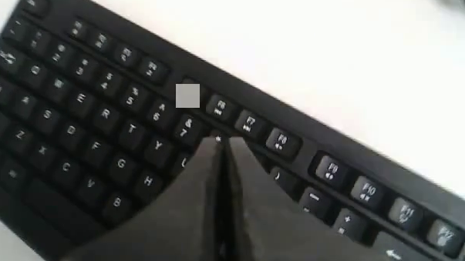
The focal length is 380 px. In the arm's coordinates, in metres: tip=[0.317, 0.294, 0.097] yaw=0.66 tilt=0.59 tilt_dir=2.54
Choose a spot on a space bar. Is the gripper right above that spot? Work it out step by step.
Space bar: pixel (68, 218)
Spot straight below the gripper: (253, 172)
Gap right in the image: about -0.107 m
Gap up in the image: about -0.027 m
Image right, in the arm's axes = (cos(yaw), sin(yaw)) = (cos(0.66), sin(0.66)) = (0.790, 0.613)
Image up, in the arm's axes = (-sin(yaw), cos(yaw)) = (-0.613, 0.790)
Move = gap right * image right + gap up * image up = -0.107 * (0.790, 0.613) + (-0.027) * (-0.613, 0.790) = (-0.068, -0.087) m
New position = tip + move = (0.317, 0.294) + (-0.068, -0.087) = (0.249, 0.207) m
Distance to move = sqrt((-0.068)^2 + (-0.087)^2) = 0.110 m
Lined up (within 0.02 m)? 0.110 >= 0.02, so no
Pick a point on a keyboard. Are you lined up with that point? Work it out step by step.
Keyboard: pixel (82, 136)
Spot straight below the gripper: (253, 172)
Gap right in the image: about -0.101 m
Gap up in the image: about 0.020 m
Image right, in the arm's axes = (cos(yaw), sin(yaw)) = (cos(0.66), sin(0.66)) = (0.790, 0.613)
Image up, in the arm's axes = (-sin(yaw), cos(yaw)) = (-0.613, 0.790)
Move = gap right * image right + gap up * image up = -0.101 * (0.790, 0.613) + 0.020 * (-0.613, 0.790) = (-0.092, -0.046) m
New position = tip + move = (0.317, 0.294) + (-0.092, -0.046) = (0.225, 0.248) m
Distance to move = sqrt((-0.092)^2 + (-0.046)^2) = 0.103 m
Lined up (within 0.02 m)? 0.103 >= 0.02, so no
